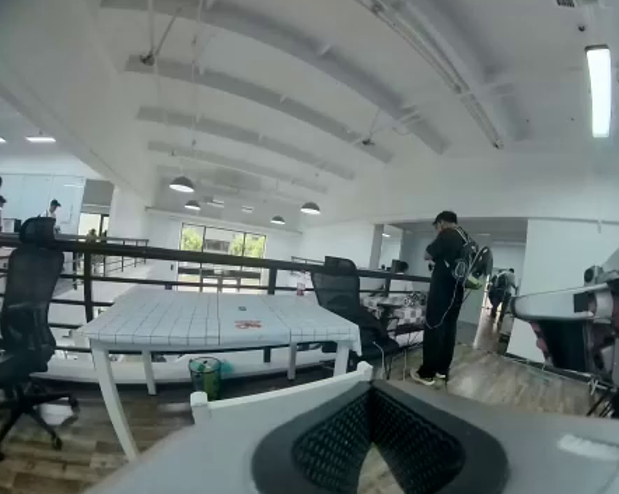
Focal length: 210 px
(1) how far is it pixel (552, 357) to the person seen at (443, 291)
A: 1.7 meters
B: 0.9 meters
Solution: A
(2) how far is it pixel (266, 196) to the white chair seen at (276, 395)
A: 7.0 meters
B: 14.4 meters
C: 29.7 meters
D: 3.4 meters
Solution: A
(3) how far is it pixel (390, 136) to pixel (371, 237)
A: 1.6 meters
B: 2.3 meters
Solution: B
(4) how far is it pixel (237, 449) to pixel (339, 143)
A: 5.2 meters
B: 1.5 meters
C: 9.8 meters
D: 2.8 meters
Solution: A
